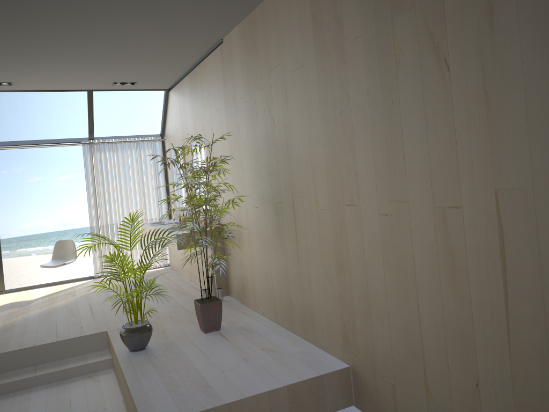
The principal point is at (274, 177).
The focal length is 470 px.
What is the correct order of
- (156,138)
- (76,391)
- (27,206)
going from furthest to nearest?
(27,206), (156,138), (76,391)

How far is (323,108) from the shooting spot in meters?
3.21

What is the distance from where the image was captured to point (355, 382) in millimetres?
3136

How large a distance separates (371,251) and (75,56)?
3819 mm

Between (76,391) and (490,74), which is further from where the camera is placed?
(76,391)

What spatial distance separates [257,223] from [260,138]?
812mm

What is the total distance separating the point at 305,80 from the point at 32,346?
3.34m

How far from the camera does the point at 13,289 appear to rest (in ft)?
22.3

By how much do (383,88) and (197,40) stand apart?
2758mm

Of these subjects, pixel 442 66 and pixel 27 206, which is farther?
pixel 27 206

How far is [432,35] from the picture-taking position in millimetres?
2256

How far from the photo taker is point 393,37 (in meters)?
2.51

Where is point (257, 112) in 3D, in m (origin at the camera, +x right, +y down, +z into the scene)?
(-0.16, -0.58, 4.23)

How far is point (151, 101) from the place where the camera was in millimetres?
17359

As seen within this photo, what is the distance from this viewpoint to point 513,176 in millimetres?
1928

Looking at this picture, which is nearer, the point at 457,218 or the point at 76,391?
the point at 457,218

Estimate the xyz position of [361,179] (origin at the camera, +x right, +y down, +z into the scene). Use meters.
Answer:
(0.53, 0.02, 2.88)

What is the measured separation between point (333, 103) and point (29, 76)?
4.25 m

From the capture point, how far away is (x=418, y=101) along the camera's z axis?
93.8 inches

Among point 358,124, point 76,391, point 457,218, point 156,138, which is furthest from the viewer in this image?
point 156,138

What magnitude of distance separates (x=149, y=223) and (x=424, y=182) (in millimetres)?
5280

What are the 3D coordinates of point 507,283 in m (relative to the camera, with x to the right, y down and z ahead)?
(0.98, 0.45, 2.00)

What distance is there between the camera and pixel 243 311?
4.71 metres
